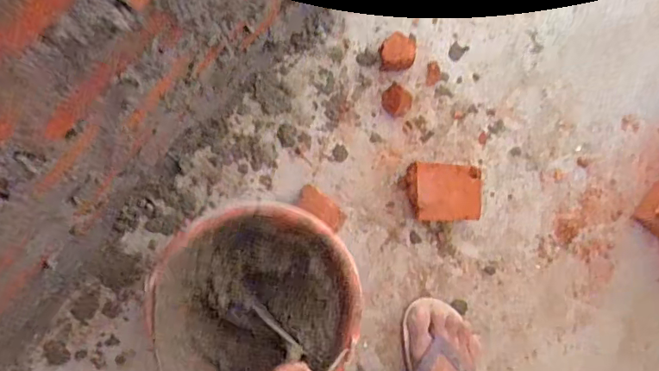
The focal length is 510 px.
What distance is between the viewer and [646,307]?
74.7cm

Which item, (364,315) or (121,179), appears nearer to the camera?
(121,179)

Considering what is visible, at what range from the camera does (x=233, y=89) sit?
720 millimetres

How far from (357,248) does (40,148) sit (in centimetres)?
45.9

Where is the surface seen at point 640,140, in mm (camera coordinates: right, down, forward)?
(454, -66, 743)

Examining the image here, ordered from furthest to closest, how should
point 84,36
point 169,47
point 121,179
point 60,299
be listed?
point 60,299
point 121,179
point 169,47
point 84,36

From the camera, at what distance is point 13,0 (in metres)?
0.232

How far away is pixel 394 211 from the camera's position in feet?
2.427

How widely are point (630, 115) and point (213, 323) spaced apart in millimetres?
651

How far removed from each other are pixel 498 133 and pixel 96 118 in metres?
0.540

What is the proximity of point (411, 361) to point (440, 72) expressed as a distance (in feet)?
1.368

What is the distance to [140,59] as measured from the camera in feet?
1.332

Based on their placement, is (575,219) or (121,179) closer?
(121,179)

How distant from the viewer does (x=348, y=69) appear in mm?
728

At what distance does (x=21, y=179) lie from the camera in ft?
1.296

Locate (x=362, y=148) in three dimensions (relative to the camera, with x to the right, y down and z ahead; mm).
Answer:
(48, -53, 735)

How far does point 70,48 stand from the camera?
304 millimetres

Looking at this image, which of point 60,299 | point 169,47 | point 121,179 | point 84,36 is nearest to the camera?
point 84,36

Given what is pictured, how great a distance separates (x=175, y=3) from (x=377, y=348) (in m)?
0.558

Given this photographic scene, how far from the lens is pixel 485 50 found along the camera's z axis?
0.735 meters

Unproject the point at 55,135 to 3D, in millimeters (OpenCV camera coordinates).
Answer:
(-209, -38, 388)

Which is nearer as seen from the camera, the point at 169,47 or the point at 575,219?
the point at 169,47

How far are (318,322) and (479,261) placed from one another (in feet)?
0.897
